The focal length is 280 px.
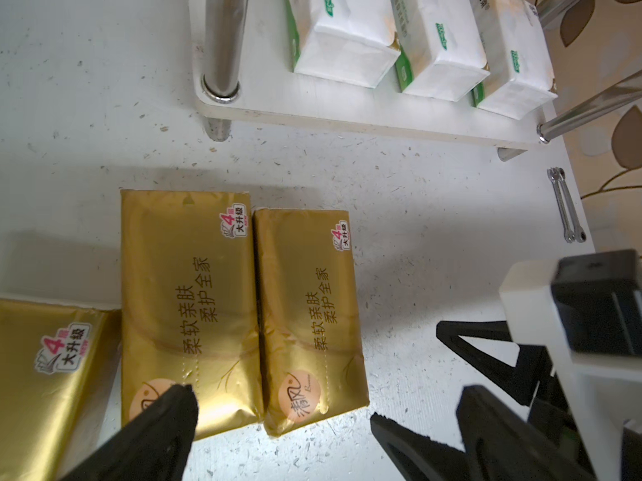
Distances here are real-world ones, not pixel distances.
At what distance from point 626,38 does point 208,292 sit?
2.803 ft

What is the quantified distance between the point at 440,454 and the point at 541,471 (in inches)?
4.08

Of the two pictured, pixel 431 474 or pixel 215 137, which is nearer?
pixel 431 474

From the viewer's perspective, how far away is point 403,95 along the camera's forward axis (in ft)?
1.018

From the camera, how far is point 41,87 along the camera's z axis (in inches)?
9.40

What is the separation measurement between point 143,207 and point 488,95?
1.257 ft

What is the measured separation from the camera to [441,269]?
1.207 feet

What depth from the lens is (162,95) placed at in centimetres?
27.5

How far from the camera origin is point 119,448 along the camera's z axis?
0.067 meters

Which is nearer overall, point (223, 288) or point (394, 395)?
point (223, 288)

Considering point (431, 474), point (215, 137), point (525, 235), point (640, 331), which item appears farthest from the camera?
point (525, 235)

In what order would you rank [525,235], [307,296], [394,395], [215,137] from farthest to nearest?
[525,235] → [394,395] → [215,137] → [307,296]

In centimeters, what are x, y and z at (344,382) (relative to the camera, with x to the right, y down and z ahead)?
(1.8, 10.0, 20.9)

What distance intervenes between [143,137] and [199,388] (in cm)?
21.4

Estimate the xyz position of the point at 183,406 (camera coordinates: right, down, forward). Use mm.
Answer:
(-43, 49, 89)

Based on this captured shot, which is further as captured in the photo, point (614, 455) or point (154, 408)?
point (614, 455)

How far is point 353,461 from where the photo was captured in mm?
274

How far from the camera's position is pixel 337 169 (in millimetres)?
337

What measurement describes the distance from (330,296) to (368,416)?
15.5 cm

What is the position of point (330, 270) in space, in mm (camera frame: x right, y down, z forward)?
(8, 23, 223)

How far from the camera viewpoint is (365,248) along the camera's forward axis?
329 millimetres

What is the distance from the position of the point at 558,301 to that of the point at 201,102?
259mm

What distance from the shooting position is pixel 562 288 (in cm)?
11.7
